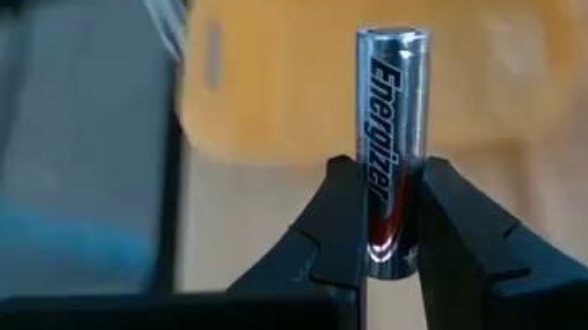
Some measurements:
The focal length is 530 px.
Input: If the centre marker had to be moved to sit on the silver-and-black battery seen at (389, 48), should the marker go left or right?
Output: right
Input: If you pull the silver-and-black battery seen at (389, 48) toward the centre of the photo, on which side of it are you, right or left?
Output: left
